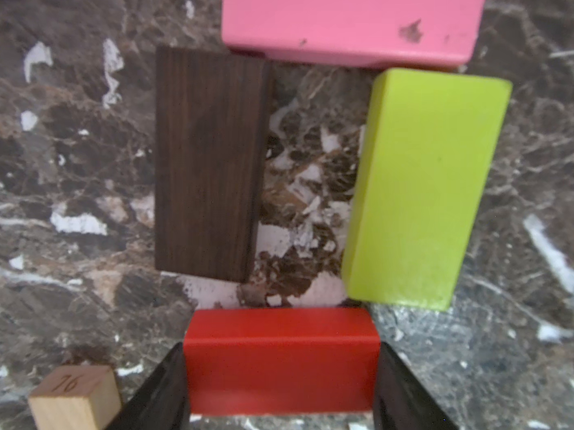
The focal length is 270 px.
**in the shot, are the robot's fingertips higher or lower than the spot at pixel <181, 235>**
Lower.

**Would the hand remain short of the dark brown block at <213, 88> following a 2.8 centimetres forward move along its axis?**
No.

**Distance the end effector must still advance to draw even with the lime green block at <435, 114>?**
0.8 centimetres.

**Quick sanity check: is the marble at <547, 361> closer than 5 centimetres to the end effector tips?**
No.

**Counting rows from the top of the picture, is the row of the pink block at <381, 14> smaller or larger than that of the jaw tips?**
Smaller.

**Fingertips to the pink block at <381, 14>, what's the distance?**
9.9 centimetres.

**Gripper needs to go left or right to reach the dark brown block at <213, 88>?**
Left.

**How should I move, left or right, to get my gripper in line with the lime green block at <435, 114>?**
Right.

